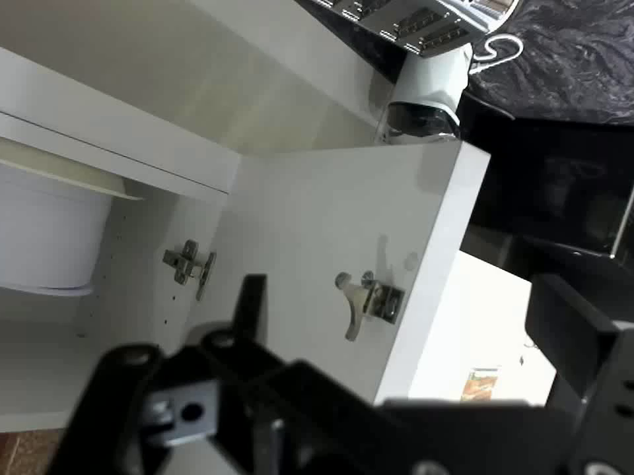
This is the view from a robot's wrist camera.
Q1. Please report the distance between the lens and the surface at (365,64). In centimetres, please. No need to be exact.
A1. 115 centimetres

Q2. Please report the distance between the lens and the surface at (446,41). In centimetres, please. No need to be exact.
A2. 79 centimetres

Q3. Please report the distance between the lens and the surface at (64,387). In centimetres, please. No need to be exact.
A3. 57 centimetres

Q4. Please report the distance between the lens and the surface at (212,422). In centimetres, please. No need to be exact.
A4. 12 centimetres

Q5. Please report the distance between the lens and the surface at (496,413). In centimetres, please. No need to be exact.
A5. 9 centimetres

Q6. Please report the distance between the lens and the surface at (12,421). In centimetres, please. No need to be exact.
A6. 48 centimetres

